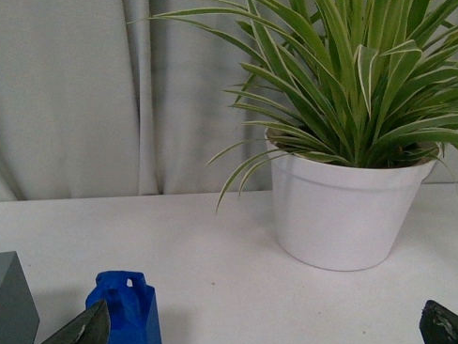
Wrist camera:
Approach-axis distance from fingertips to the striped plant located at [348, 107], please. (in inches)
12 inches
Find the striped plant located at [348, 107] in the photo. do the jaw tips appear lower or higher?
Lower
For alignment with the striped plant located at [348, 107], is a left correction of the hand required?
No
